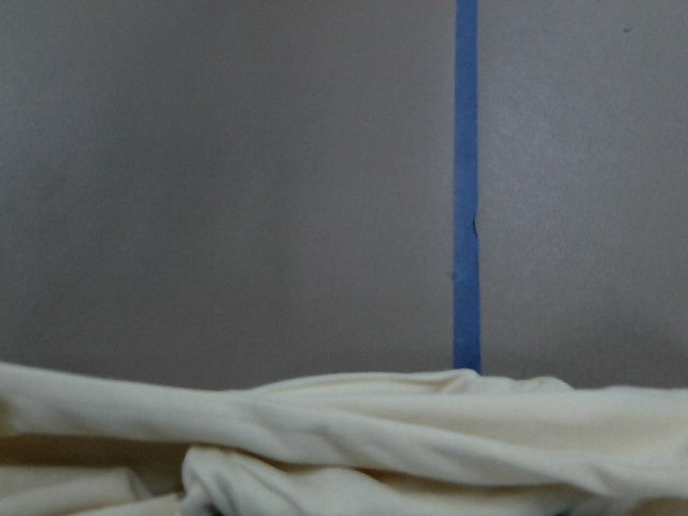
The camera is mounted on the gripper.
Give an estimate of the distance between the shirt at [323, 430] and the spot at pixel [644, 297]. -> 13.1 cm
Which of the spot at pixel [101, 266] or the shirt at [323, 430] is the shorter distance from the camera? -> the shirt at [323, 430]
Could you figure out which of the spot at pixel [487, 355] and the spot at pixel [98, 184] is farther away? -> the spot at pixel [98, 184]
